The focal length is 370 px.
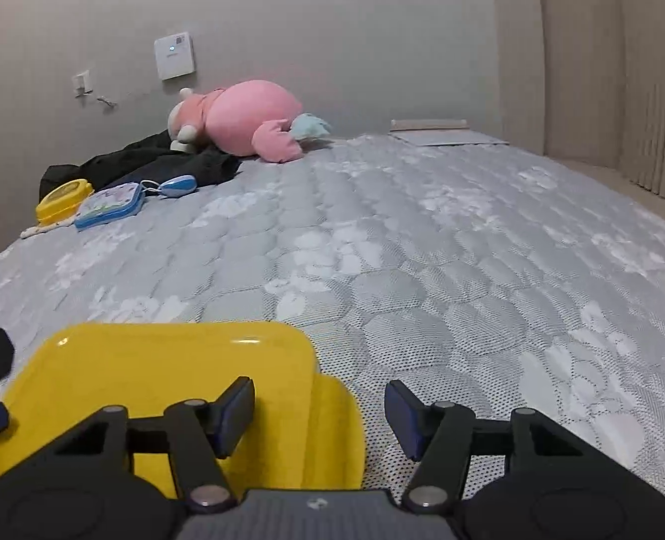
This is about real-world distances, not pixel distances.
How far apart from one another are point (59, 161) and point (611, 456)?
5.407 ft

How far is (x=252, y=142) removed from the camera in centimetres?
87.4

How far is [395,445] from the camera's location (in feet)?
0.628

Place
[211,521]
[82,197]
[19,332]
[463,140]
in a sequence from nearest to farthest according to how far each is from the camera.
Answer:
[211,521], [19,332], [82,197], [463,140]

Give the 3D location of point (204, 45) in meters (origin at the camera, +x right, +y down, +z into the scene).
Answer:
(-0.412, -0.759, 1.020)

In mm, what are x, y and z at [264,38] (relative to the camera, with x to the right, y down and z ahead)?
(-211, -768, 1036)

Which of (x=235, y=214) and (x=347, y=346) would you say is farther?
(x=235, y=214)

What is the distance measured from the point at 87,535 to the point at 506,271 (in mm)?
381

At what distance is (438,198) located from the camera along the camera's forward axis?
548 mm

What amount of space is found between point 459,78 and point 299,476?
1337mm

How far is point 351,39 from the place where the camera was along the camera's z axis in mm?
1058

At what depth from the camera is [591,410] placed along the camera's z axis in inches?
7.35

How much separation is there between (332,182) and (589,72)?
1.294 meters

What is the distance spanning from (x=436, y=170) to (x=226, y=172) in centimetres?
43.5

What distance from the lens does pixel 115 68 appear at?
1.004m

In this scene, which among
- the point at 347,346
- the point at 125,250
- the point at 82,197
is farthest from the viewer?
the point at 82,197

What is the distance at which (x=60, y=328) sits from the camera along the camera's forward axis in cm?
31.9

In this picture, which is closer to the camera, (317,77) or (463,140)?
(463,140)

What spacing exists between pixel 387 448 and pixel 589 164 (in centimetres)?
158.3

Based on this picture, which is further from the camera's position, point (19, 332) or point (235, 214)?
point (235, 214)

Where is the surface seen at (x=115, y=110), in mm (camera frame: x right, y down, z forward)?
(-762, -592, 1074)

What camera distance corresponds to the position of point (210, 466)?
0.207 ft

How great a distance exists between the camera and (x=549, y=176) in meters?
0.653
